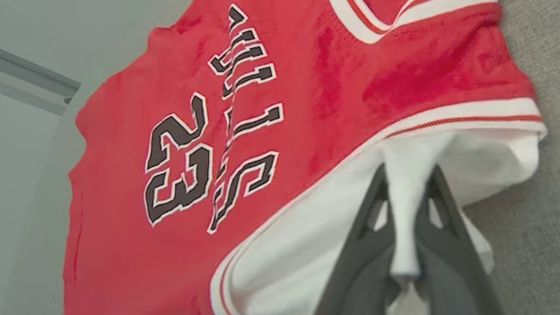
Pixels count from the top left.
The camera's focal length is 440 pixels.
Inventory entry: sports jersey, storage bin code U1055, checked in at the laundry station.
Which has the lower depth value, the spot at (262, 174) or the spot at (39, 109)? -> the spot at (262, 174)
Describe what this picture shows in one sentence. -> A dark gripper at the bottom of the view holds a white edge of a red Bulls jersey with the number 23, which is spread out over a grey surface.
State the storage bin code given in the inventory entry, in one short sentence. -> The storage bin code is U1055.
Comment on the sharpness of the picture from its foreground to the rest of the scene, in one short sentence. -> The closest part at the bottom is blurry, while the printing farther back is fairly sharp.
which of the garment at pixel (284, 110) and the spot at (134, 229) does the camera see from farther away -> the spot at (134, 229)
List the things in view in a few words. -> red and white jersey, dark gripper, grey surface
